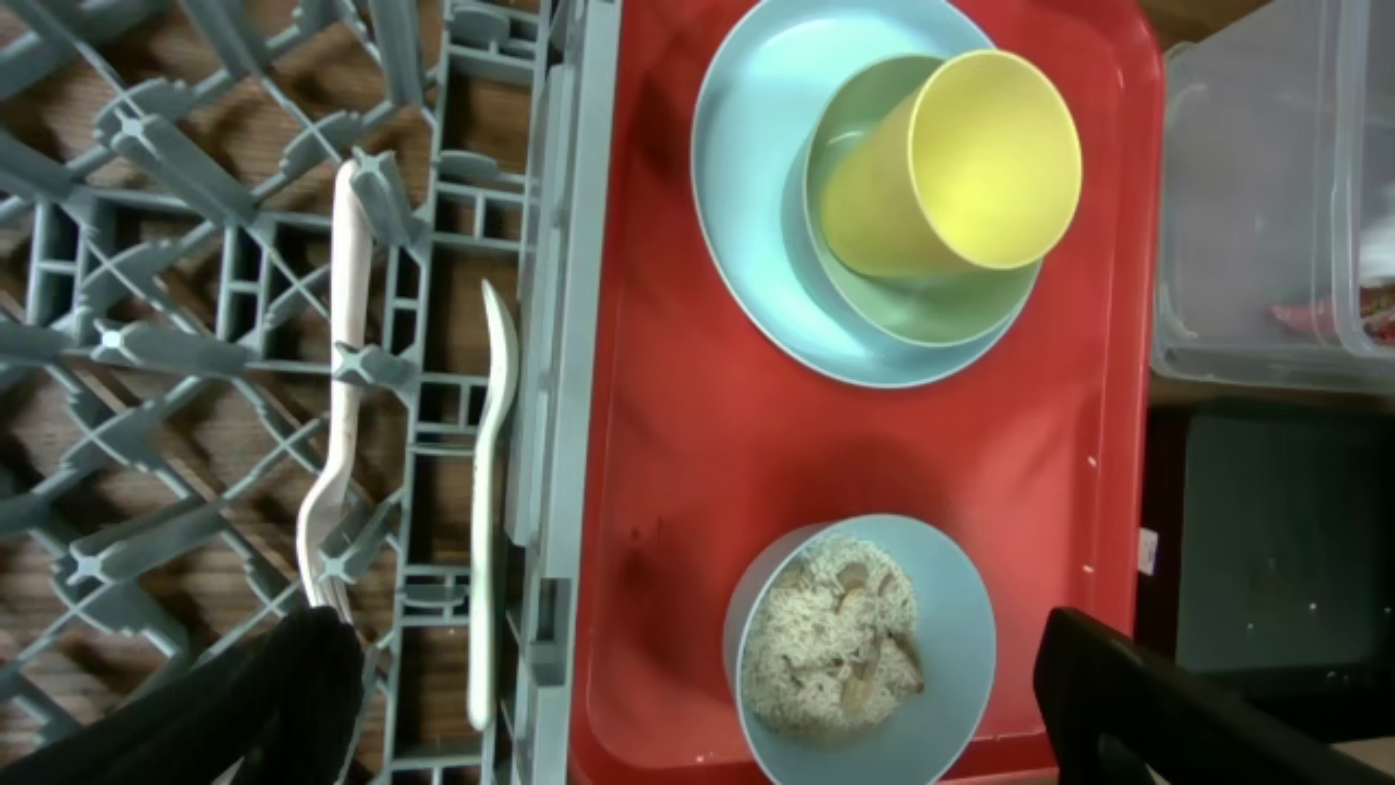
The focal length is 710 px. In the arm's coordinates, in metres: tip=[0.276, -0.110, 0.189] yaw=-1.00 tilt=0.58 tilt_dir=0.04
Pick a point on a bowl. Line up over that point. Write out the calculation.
Bowl: at (916, 317)
Where the gripper would land: (576, 529)
Error right in the image: about 0.155 m
Error up in the image: about 0.076 m
Image right, in the arm's axes = (cos(yaw), sin(yaw)) = (cos(-1.00), sin(-1.00)) = (0.540, -0.841)
Image up, in the arm's axes = (-sin(yaw), cos(yaw)) = (0.841, 0.540)
Move = error right * image right + error up * image up = 0.155 * (0.540, -0.841) + 0.076 * (0.841, 0.540) = (0.148, -0.089) m
Target = tip + move = (0.276, -0.110) + (0.148, -0.089) = (0.424, -0.199) m
Distance to move = sqrt(0.148^2 + (-0.089)^2) = 0.173 m
Lined up before moving (within 0.02 m)? 0.173 >= 0.02, so no
